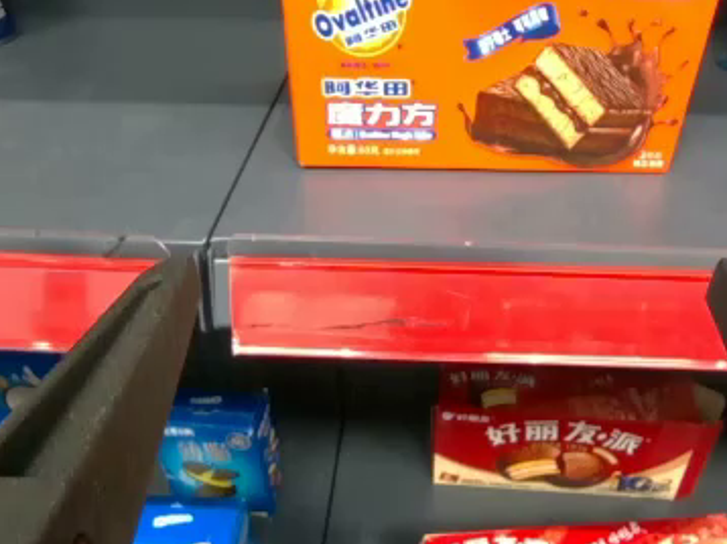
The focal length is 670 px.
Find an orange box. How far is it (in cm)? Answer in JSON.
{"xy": [498, 47], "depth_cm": 28.8}
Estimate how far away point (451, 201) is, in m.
0.302
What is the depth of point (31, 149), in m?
0.331
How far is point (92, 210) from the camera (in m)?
0.288
